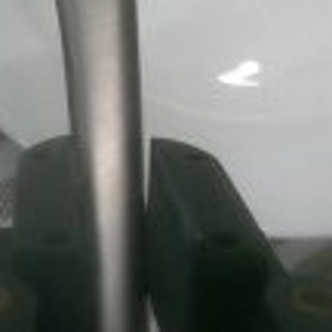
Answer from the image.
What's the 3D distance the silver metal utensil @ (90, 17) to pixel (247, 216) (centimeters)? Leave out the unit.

3.8

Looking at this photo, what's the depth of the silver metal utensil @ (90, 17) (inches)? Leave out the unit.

3.9

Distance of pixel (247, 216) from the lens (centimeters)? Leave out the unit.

8.4

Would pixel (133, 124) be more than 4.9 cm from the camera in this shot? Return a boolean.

True

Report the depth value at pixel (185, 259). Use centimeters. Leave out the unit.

7.7

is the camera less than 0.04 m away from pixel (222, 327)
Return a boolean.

False

